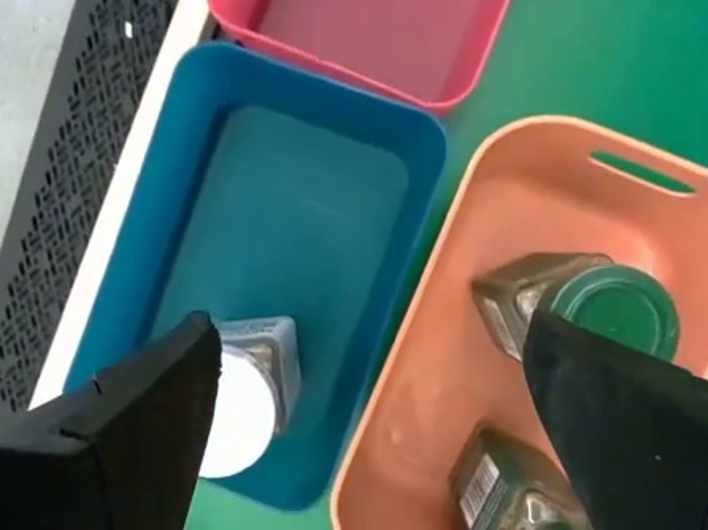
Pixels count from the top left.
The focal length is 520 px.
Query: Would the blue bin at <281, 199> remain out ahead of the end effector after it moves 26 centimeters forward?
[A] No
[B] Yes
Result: A
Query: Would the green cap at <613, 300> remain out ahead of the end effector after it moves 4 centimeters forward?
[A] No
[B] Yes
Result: B
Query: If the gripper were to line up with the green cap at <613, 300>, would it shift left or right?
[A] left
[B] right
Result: B
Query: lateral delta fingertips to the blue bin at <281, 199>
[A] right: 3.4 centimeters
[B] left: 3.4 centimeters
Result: B
